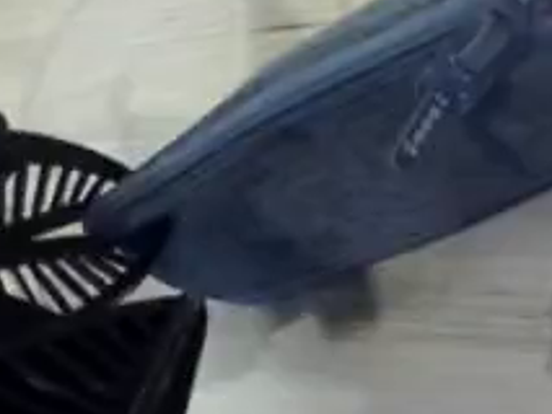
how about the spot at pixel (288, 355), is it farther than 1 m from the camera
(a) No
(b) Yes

(a)

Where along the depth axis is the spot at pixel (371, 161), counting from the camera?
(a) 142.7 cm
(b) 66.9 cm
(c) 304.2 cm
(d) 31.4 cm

(d)

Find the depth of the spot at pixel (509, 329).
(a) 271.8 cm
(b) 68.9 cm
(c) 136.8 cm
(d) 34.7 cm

(d)

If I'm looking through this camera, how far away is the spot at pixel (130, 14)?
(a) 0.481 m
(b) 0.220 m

(a)

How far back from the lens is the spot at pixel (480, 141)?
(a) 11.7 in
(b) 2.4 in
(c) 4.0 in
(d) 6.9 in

(a)

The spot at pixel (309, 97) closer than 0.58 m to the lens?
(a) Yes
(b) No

(a)

